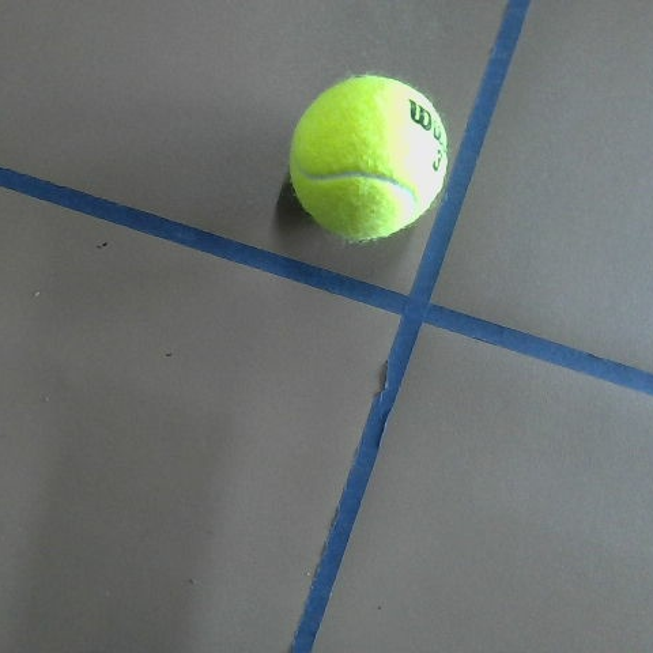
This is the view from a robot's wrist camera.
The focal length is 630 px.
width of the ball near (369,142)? About 66 millimeters
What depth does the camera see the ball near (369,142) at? About 250 millimeters
